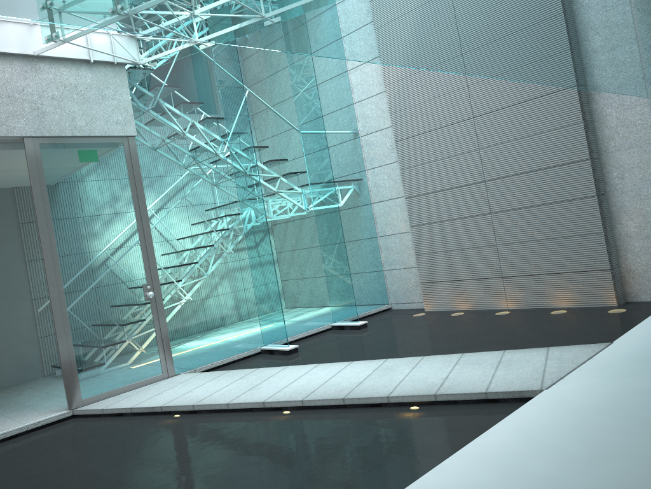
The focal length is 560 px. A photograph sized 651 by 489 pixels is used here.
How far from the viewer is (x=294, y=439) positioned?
9.47 feet

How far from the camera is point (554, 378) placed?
294 centimetres

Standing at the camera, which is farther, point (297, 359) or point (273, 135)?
point (273, 135)

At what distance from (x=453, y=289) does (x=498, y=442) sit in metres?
3.60

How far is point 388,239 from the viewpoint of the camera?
6594 millimetres

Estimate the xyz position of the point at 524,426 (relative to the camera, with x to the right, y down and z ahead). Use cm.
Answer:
(85, 85, 239)

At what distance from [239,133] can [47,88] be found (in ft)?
5.40

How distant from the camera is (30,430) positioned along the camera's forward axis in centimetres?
397

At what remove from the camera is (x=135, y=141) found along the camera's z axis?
4.77 m

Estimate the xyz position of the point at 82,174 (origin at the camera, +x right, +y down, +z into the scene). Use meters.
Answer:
(-1.92, -0.39, 4.44)

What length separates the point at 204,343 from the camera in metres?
4.96

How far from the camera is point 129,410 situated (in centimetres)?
391

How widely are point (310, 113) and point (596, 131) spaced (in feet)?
8.95

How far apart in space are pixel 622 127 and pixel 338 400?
10.8ft

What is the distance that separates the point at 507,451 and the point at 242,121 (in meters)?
3.84

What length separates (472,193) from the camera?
18.1 ft

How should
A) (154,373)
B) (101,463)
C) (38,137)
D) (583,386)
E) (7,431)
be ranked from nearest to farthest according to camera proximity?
(583,386) < (101,463) < (7,431) < (38,137) < (154,373)

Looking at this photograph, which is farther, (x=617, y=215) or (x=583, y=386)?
(x=617, y=215)

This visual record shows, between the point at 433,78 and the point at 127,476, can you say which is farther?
the point at 433,78

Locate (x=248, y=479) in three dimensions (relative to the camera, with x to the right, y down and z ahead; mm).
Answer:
(-341, 1123, 2487)

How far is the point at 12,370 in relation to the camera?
5.68 meters

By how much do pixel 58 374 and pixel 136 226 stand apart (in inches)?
85.4

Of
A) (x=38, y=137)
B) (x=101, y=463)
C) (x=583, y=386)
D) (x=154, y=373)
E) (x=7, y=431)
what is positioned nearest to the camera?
(x=583, y=386)
